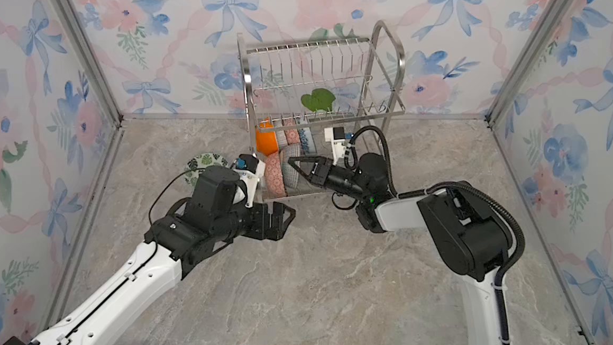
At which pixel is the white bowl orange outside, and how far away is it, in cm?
(267, 145), 100.9 cm
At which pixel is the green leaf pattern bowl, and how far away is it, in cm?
(194, 164), 106.0 cm
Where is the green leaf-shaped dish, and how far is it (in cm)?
(320, 99), 88.2 cm
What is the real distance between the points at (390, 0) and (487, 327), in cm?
75.5
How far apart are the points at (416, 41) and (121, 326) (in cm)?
96.9
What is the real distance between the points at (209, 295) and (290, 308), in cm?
18.3
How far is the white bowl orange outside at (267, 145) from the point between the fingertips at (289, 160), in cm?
10.5
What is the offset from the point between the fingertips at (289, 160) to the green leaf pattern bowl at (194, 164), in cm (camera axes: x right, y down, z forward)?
-25.3, 1.4, 13.3
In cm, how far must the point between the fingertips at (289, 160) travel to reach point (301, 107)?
13.1
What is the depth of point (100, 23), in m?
1.02
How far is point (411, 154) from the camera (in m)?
1.14
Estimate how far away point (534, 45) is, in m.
1.04
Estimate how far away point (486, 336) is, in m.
0.62
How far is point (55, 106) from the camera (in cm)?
96.2
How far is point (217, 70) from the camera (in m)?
1.14
